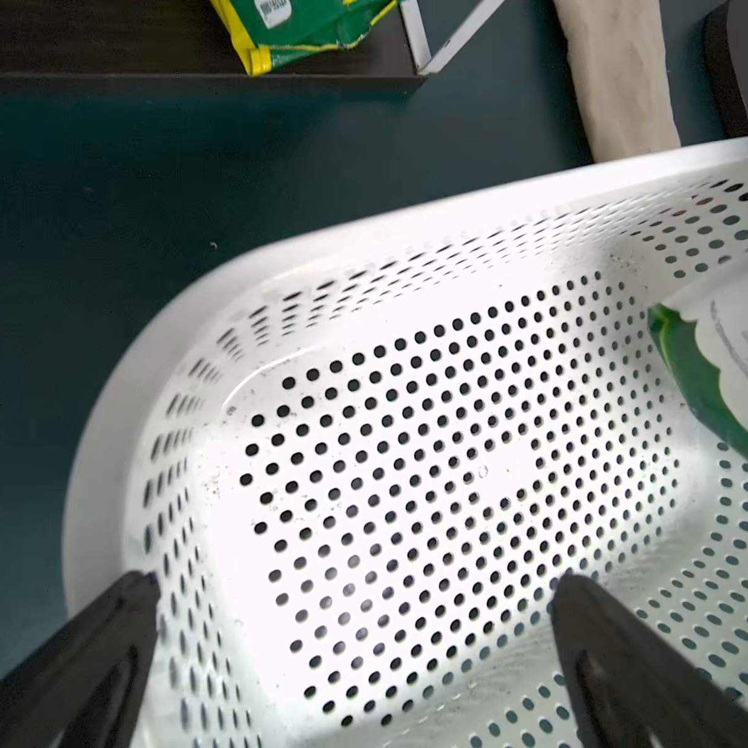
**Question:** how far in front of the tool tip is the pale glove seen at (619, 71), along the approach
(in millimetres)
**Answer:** 297 millimetres

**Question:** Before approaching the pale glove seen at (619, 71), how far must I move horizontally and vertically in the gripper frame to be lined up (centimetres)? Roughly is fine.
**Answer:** 19 centimetres right, 13 centimetres up

